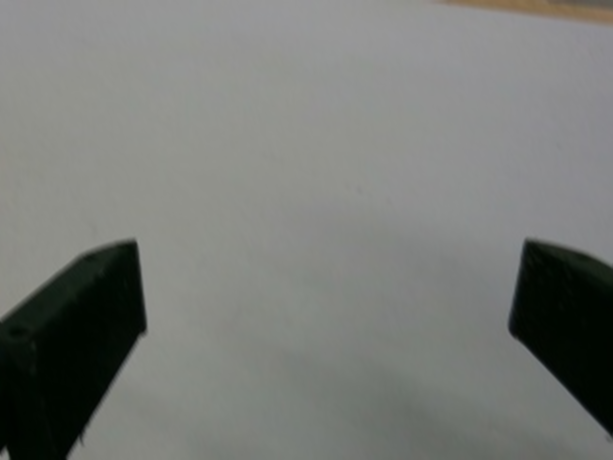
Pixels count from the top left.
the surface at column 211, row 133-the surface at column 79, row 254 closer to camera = the surface at column 79, row 254
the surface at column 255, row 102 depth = 24.1 cm
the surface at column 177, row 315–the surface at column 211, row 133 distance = 11.1 cm
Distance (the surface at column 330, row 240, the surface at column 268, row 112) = 10.0 cm
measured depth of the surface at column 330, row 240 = 17.0 cm
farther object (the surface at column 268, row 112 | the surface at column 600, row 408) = the surface at column 268, row 112
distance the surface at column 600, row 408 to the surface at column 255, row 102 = 21.2 cm
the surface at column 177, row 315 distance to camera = 14.6 cm
